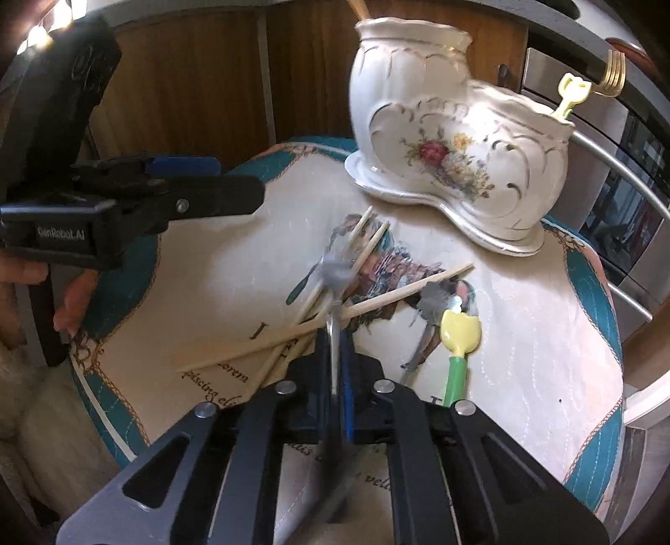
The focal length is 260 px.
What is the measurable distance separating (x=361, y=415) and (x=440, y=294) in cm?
10.4

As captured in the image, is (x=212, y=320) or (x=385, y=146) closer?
(x=212, y=320)

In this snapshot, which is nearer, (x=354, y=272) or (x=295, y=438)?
(x=295, y=438)

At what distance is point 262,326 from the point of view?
0.457 feet

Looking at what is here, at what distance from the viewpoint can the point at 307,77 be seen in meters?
0.388

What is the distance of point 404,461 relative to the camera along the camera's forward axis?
0.047 meters

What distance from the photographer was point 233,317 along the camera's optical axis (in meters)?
0.143

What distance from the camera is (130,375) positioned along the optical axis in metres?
0.112

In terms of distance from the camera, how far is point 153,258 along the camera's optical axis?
174 mm

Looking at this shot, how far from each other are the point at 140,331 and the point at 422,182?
226mm

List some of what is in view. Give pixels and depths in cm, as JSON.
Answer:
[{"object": "chopsticks", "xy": [301, 330], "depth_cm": 13.7}, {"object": "ceramic holder", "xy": [452, 138], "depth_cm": 13.4}, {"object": "blurred metal fork", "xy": [334, 285], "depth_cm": 15.4}]

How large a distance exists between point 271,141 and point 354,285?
0.511 meters

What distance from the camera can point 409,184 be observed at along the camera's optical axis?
18.3cm

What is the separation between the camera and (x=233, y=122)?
16.15 inches

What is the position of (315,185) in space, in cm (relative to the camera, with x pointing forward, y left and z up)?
(23.3, 1.6, 8.5)

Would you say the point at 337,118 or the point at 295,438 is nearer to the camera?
the point at 295,438

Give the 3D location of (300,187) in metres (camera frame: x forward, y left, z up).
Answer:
(0.231, 0.029, 0.082)

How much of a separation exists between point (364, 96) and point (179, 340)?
197mm
